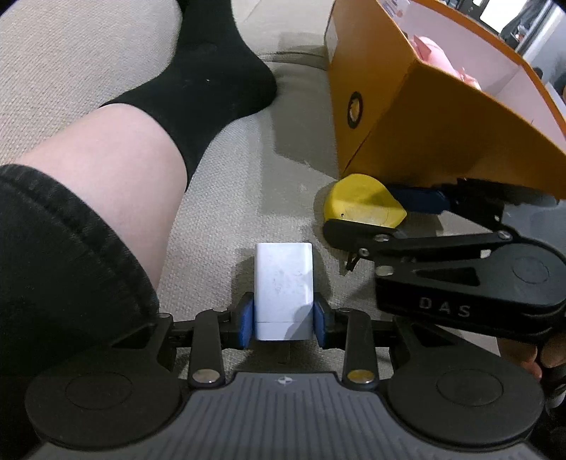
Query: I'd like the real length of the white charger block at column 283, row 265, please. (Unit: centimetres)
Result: roughly 5.0 centimetres
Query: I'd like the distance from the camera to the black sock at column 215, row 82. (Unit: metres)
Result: roughly 0.183 metres
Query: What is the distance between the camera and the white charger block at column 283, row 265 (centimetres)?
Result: roughly 13.5 centimetres
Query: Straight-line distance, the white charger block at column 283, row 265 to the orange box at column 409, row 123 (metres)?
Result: roughly 0.114 metres
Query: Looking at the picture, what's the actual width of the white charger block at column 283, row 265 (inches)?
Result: roughly 1.2 inches
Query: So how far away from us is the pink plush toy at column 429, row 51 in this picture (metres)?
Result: roughly 0.149 metres
